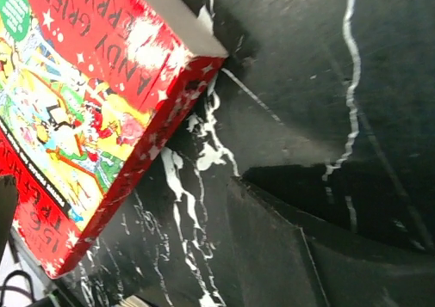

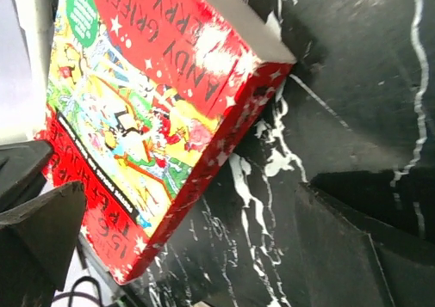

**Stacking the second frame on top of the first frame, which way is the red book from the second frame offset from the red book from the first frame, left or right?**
right

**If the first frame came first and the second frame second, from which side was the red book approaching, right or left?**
left

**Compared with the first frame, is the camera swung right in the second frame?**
no

